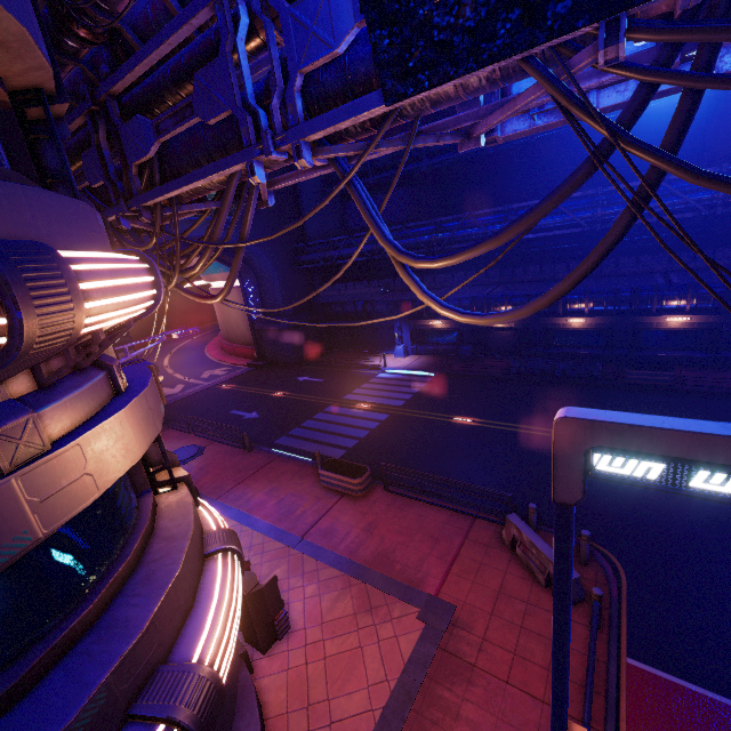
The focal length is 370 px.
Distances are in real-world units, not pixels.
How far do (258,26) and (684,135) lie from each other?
608 centimetres

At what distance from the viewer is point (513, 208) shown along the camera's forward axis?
79.4 ft

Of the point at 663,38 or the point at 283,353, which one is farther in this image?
the point at 283,353

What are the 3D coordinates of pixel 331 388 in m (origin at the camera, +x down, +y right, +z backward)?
(1.74, -2.50, -27.14)

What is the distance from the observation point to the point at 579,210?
21812 mm

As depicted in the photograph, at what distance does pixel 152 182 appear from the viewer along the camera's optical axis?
28.1 feet

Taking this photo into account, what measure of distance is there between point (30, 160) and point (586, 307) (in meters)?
26.6

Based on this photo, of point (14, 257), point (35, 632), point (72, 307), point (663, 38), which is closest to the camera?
point (14, 257)

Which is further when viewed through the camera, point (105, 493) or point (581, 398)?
point (581, 398)

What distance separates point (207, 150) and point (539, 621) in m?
12.9

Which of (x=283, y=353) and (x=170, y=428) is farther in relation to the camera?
(x=283, y=353)

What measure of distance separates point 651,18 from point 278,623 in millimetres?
12421

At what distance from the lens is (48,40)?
16.5ft

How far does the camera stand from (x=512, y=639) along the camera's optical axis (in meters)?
8.56

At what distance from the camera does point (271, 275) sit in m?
33.2

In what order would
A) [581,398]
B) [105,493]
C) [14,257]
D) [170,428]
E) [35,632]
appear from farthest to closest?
[170,428] → [581,398] → [105,493] → [35,632] → [14,257]

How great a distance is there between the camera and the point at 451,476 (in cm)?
1506

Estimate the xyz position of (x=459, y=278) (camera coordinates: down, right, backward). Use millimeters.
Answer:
(-6600, 7118, -27609)

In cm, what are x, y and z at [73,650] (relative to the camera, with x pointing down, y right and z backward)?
(300, -307, -385)

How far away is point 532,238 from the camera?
79.2 ft

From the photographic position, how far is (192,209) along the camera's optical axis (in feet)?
28.0

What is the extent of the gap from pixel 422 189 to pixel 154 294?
107 feet

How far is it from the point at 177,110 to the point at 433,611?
12.6 m
